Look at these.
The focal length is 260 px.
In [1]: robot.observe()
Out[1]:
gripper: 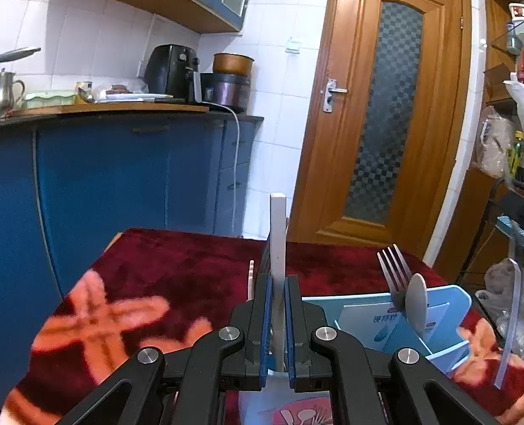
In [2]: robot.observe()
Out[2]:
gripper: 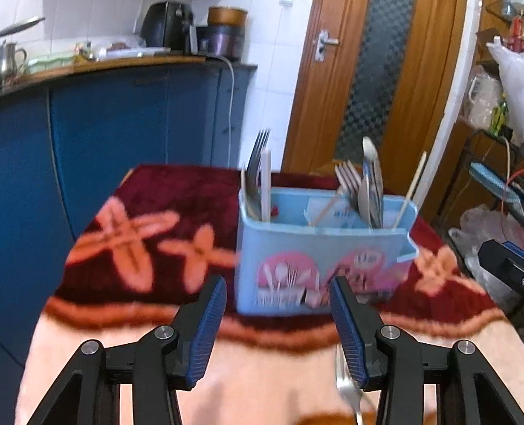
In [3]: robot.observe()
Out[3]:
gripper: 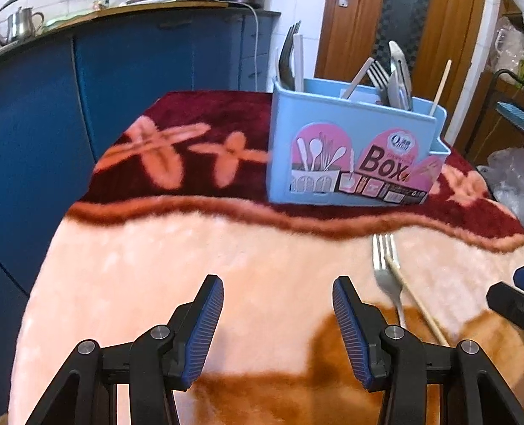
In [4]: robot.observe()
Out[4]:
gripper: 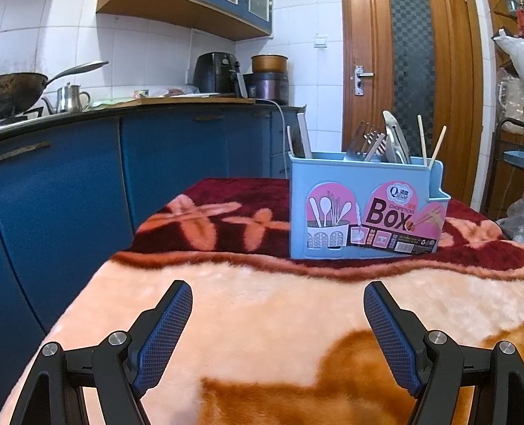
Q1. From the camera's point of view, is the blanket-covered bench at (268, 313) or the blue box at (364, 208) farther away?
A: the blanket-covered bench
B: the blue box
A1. B

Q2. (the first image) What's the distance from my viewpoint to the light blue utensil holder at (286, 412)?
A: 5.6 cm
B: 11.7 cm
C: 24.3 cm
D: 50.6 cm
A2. B

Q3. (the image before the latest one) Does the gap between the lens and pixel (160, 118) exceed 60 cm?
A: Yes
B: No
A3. B

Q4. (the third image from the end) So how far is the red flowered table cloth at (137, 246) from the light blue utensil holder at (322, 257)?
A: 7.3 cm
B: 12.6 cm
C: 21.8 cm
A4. C

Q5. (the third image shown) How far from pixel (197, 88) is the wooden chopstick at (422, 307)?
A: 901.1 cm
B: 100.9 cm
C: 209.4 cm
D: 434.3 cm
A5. B

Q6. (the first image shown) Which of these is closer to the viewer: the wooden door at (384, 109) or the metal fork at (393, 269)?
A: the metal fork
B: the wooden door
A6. A

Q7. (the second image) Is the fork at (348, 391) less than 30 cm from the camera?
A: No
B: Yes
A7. B

